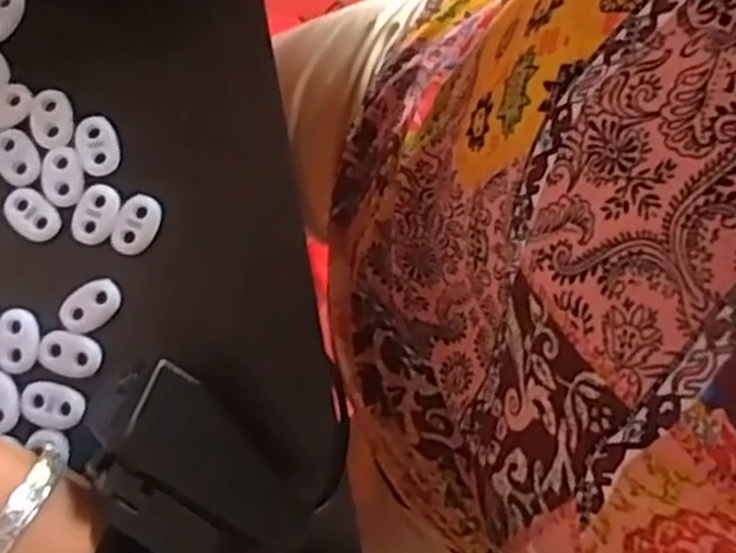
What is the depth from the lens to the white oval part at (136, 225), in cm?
30.9
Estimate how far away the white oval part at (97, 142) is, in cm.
31.3
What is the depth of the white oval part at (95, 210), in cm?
31.0
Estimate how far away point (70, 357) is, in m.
0.298
